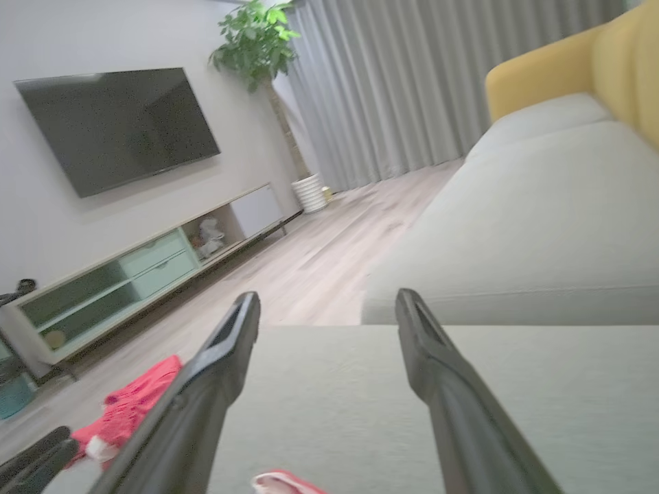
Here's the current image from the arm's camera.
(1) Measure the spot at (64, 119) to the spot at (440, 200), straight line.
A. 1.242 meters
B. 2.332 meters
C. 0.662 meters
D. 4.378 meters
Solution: B.
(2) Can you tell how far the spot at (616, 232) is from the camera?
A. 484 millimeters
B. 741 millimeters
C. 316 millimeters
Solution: A.
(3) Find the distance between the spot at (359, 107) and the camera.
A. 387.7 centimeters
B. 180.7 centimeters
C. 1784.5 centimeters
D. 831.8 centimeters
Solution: A.
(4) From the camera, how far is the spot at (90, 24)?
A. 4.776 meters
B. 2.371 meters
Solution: B.
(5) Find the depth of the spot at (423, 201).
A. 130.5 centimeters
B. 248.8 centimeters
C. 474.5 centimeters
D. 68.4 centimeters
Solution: B.
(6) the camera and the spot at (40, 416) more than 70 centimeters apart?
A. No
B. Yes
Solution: B.
